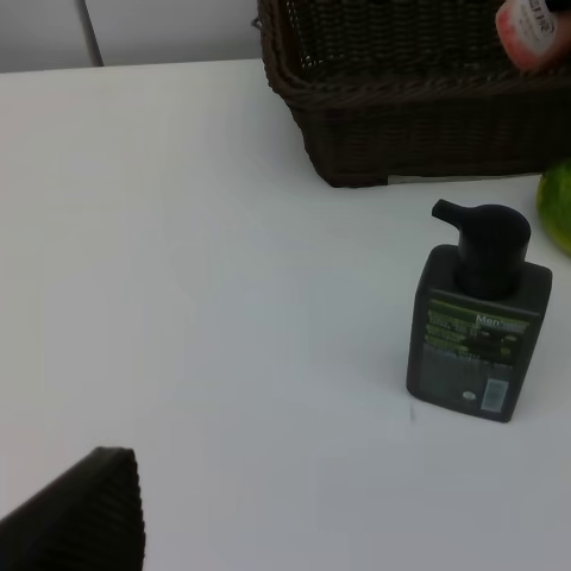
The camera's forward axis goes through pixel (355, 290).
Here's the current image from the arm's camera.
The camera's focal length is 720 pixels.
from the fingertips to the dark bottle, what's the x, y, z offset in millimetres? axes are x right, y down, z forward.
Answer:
(58, -14, 230)
